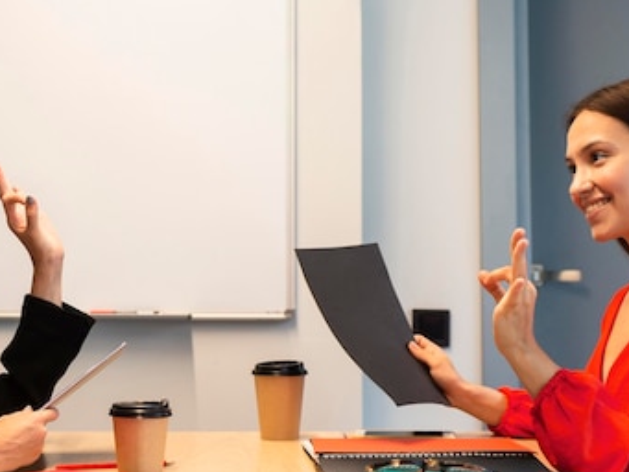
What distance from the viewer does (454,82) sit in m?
3.14

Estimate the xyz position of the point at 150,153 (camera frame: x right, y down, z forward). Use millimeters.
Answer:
(-414, -207, 2971)

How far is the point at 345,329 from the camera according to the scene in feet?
5.67

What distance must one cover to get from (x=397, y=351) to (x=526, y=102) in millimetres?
1575

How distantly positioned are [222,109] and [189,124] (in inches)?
3.6

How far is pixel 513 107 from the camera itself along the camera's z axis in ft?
10.3

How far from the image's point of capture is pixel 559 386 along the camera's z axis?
161cm

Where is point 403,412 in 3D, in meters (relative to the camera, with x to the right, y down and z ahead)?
(0.23, 0.47, 3.15)

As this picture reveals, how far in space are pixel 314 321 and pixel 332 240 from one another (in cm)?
21

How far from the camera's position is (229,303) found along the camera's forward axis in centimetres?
296

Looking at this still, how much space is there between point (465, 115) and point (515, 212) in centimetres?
29

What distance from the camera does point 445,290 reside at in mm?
3115

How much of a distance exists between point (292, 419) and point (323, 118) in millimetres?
1205

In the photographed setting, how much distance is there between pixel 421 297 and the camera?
123 inches

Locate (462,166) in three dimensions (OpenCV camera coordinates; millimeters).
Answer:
(387, -182, 3130)

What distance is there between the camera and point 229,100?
9.78ft

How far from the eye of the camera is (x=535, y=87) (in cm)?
325

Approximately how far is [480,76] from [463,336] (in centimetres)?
68
